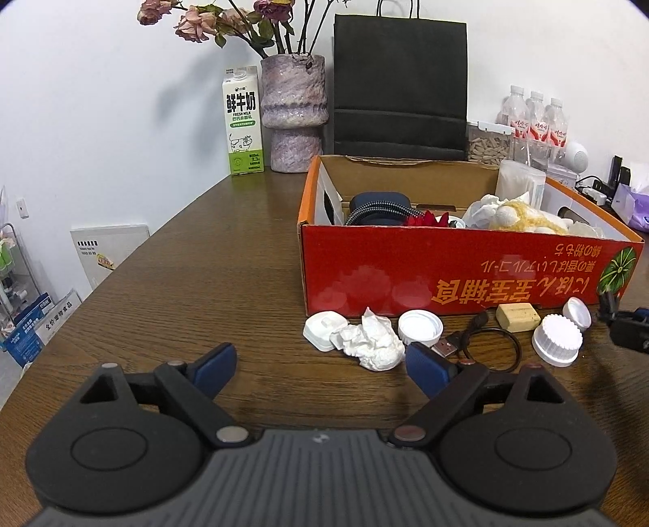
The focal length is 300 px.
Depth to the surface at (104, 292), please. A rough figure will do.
Approximately 0.25 m.

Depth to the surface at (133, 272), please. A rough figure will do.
Approximately 0.29 m.

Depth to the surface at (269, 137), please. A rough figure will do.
Approximately 0.61 m.

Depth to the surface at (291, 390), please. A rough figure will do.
Approximately 0.17 m.

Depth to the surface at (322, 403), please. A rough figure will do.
Approximately 0.16 m.

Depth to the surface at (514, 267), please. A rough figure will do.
Approximately 0.18 m.

